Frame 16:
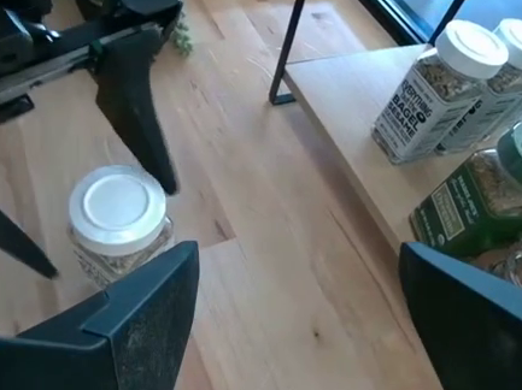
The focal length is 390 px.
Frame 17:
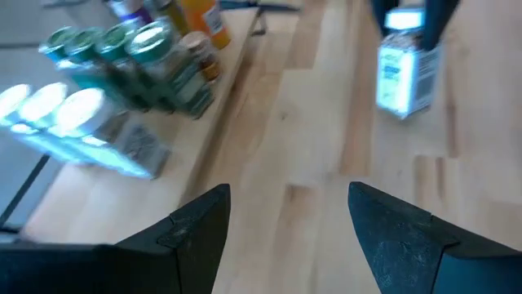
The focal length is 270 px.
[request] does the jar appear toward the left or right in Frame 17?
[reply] left
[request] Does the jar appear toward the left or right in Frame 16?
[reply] right
